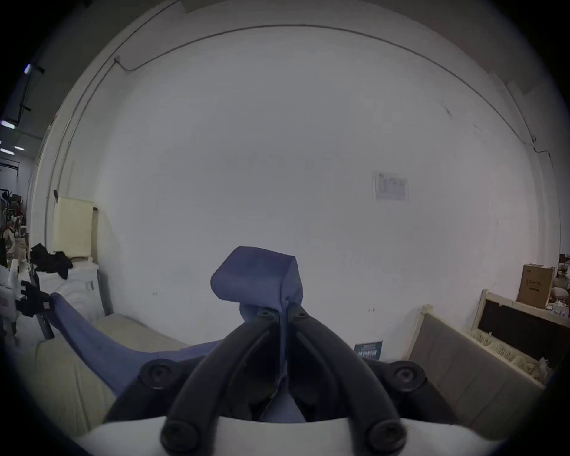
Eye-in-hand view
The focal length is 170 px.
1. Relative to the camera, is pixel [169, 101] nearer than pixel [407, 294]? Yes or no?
no
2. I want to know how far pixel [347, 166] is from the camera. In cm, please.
77
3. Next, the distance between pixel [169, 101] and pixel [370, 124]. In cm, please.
140
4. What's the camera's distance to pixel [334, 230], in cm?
76
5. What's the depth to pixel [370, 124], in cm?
77
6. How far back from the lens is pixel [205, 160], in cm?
82
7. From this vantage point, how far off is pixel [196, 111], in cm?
84
